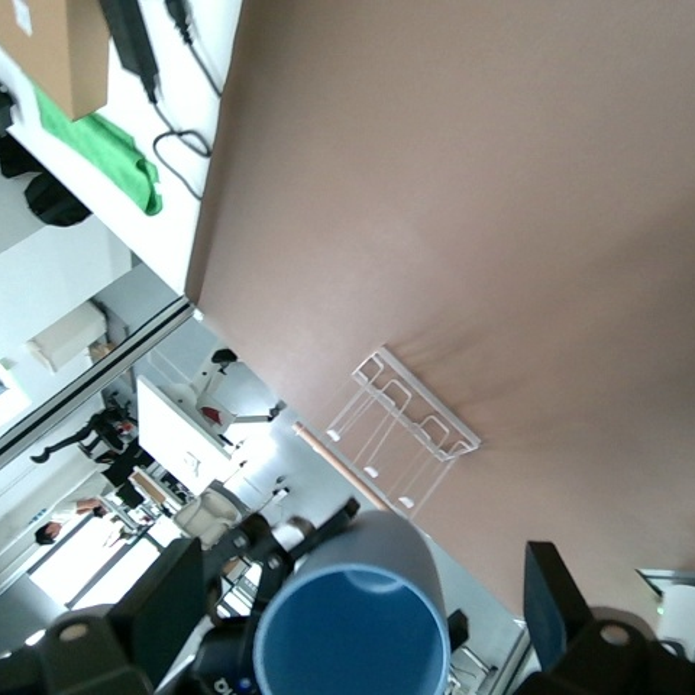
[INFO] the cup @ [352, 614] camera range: 26.1 cm
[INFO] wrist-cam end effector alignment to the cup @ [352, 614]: left 1.3 cm, down 7.5 cm
